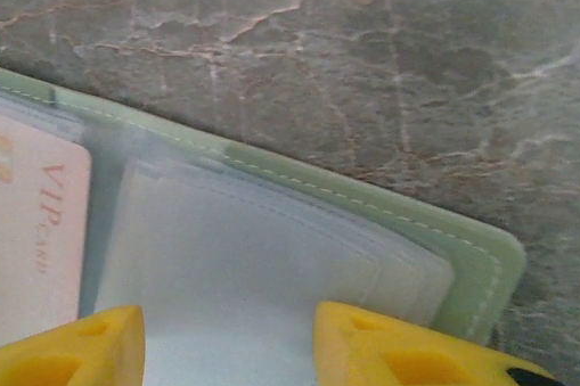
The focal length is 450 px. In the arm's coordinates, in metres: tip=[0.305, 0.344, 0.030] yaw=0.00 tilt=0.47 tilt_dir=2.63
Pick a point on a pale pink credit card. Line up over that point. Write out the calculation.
Pale pink credit card: at (5, 216)
Spot straight below the gripper: (239, 307)
Gap right in the picture ≈ -0.061 m
Gap up in the picture ≈ 0.015 m
Picture right, in the arm's axes = (cos(yaw), sin(yaw)) = (cos(0.00), sin(0.00)) = (1.000, 0.000)
Picture up, in the arm's axes = (-sin(yaw), cos(yaw)) = (0.000, 1.000)
Move = gap right * picture right + gap up * picture up = -0.061 * (1.000, 0.000) + 0.015 * (0.000, 1.000) = (-0.061, 0.015) m
Target = tip + move = (0.305, 0.344) + (-0.061, 0.015) = (0.244, 0.359) m
Distance to move = sqrt((-0.061)^2 + 0.015^2) = 0.063 m
Lined up to begin with (within 0.02 m)? 0.063 >= 0.02, so no
